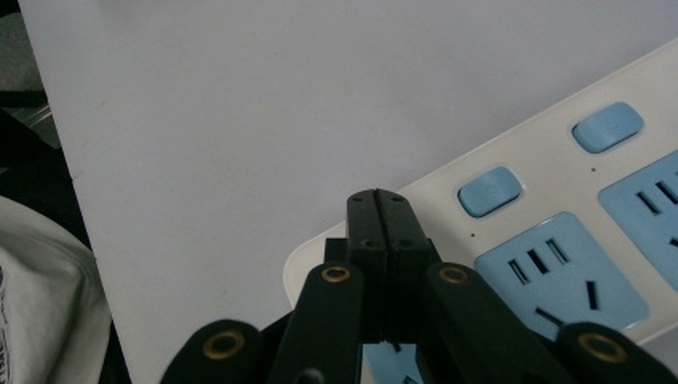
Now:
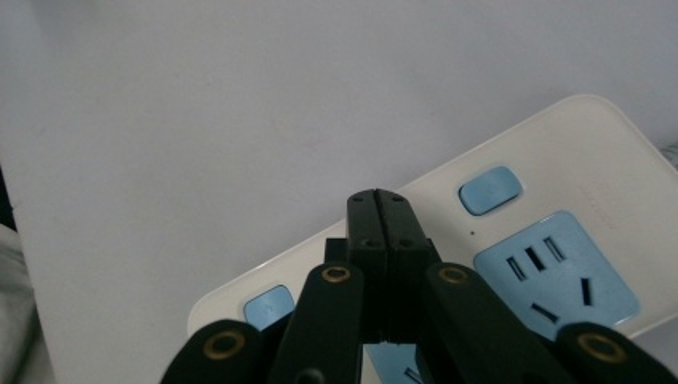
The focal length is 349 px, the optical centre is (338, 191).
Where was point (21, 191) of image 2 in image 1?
[81, 162]
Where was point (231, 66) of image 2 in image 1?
[297, 36]
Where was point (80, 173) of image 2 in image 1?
[142, 143]
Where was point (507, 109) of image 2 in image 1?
[592, 66]
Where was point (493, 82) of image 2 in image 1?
[574, 41]
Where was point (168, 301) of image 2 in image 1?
[241, 265]
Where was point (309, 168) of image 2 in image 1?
[386, 129]
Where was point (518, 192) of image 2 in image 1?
[635, 128]
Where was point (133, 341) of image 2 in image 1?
[204, 307]
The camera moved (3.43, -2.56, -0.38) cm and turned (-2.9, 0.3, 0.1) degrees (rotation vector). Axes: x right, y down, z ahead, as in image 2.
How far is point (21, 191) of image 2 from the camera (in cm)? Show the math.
Same point in image 1: (81, 162)
Lens distortion: small
With the camera's turn undone = (81, 162) rotated by (2.9, -0.3, -0.1) degrees = (77, 144)
Parallax in x = 77 − 21 = 56 px
Pixels from centre = 77 − 338 = -261 px
Depth = (focal length × move right − pixels from centre × move ahead) / parallax = (349 × 3.43 − (-261) × (-0.38)) / 56 = (1197.07 − 99.18) / 56 = 1097.89 / 56 = 19.6 cm
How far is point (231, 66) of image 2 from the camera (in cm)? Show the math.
Same point in image 1: (297, 36)
Lens distortion: small
With the camera's turn undone = (297, 36) rotated by (2.9, -0.3, -0.1) degrees = (294, 14)
Parallax in x = 294 − 231 = 63 px
Pixels from centre = 294 − 338 = -44 px
Depth = (focal length × move right − pixels from centre × move ahead) / parallax = (349 × 3.43 − (-44) × (-0.38)) / 63 = (1197.07 − 16.72) / 63 = 1180.35 / 63 = 18.7 cm
